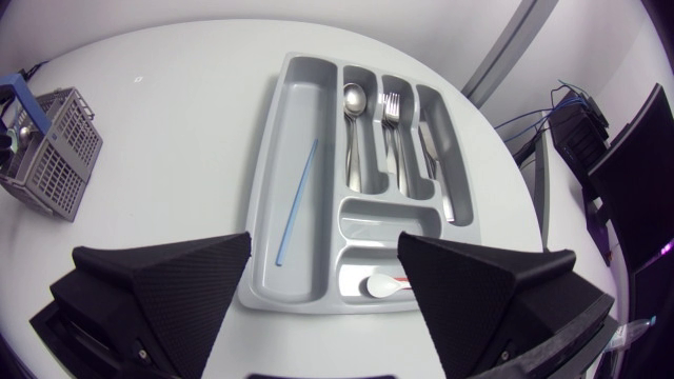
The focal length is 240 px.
### What's the distance to the white spoon near <381, 284> from the camera position? In millimetres, please. No need to be exact.
243 millimeters

### What's the camera's distance to the point at <223, 345>? In millimetres, please. No need to be exact.
183 millimeters

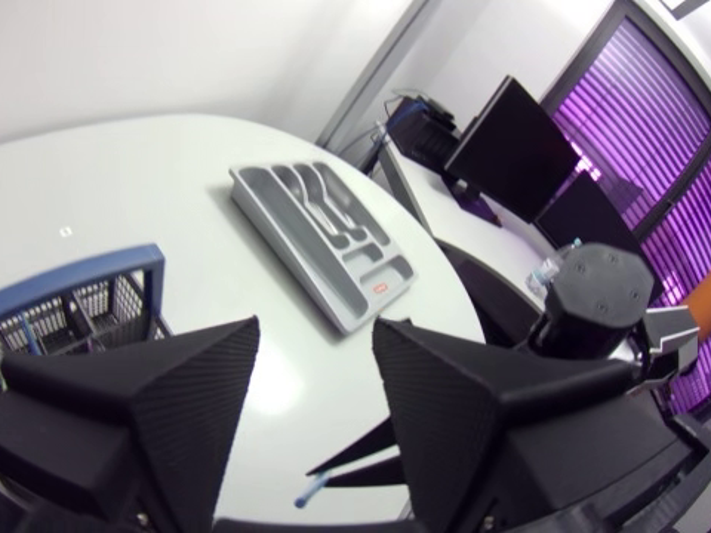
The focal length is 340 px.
### What's the distance to the point at <523, 273> from the camera position? In millimetres, please. No need to be exact.
1331 millimeters

### What's the camera's distance to the point at <230, 203>? In millimetres, please. No need to be exact.
580 millimeters

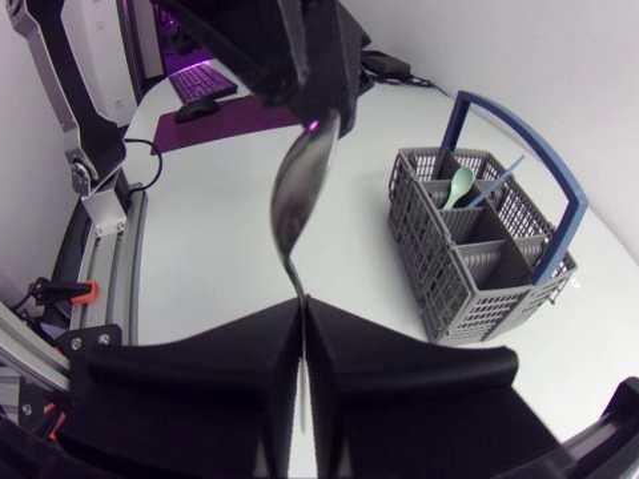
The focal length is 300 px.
### What's the distance to the point at <393, 319> from the camera position? In millimetres, please. No need to be exact.
330 millimeters

### What's the camera's distance to the green spoon near <462, 186>? In millimetres, please. No need to be exact.
319 millimeters

